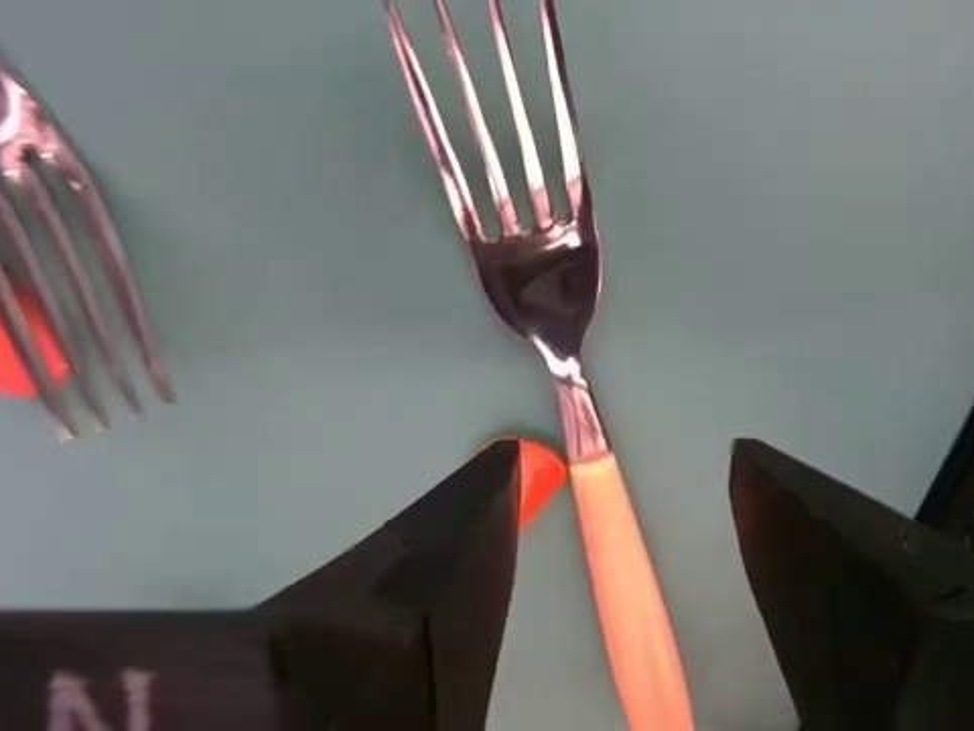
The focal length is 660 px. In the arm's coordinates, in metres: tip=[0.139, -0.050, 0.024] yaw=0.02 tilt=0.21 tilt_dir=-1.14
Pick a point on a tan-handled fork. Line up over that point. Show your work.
Tan-handled fork: at (550, 305)
Going straight down, the gripper lands at: (617, 371)
Gap right in the image ~ -0.014 m
Gap up in the image ~ 0.016 m
Image right, in the arm's axes = (cos(yaw), sin(yaw)) = (cos(0.02), sin(0.02)) = (1.000, 0.020)
Image up, in the arm's axes = (-sin(yaw), cos(yaw)) = (-0.020, 1.000)
Move = gap right * image right + gap up * image up = -0.014 * (1.000, 0.020) + 0.016 * (-0.020, 1.000) = (-0.014, 0.016) m
New position = tip + move = (0.139, -0.050) + (-0.014, 0.016) = (0.125, -0.034) m
Length of the move = sqrt((-0.014)**2 + 0.016**2) = 0.021 m
Lined up before moving (within 0.02 m)? 0.021 >= 0.02, so no
